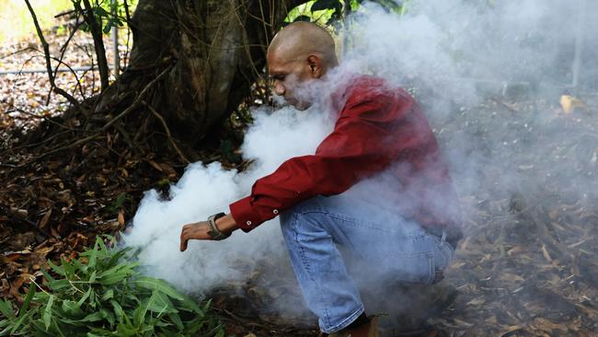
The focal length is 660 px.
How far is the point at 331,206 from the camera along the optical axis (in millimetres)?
2492

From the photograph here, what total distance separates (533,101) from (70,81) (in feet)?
14.7

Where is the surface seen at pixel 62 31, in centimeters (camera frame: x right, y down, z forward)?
(-312, -180, 868)

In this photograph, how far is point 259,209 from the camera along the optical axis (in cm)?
233

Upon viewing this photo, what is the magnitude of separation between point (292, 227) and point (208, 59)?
1.83m

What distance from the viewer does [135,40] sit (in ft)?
14.9

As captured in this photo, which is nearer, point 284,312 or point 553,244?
point 284,312

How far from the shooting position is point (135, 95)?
175 inches

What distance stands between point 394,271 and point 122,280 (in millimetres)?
1098

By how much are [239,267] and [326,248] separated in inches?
35.3

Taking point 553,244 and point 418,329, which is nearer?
point 418,329

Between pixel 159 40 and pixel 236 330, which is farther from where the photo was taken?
pixel 159 40

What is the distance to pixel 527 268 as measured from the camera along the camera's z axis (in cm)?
343

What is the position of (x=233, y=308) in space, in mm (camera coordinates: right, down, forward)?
(-298, 636, 2986)

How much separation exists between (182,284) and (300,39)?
1.18 metres

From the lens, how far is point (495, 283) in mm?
3309

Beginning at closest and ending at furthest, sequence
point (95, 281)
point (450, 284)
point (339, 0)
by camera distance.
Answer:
point (95, 281)
point (450, 284)
point (339, 0)

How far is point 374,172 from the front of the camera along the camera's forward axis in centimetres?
247

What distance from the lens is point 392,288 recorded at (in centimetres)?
285

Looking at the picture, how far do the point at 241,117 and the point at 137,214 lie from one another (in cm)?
137

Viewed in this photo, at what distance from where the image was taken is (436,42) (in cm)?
534

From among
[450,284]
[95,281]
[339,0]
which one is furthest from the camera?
[339,0]

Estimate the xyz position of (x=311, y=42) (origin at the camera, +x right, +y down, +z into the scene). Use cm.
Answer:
(5, -49, 255)
